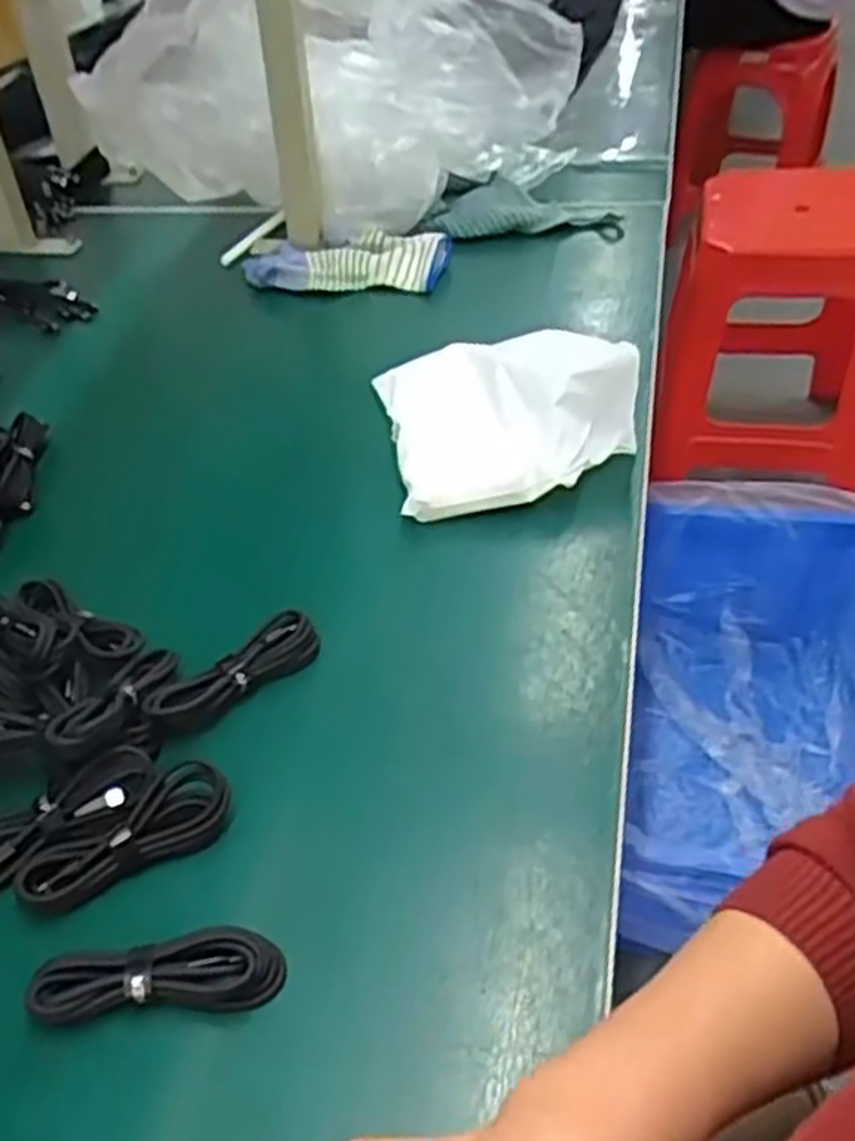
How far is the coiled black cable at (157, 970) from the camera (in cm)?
42.3
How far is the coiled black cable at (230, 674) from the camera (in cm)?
53.8
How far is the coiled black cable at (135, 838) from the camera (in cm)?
46.8
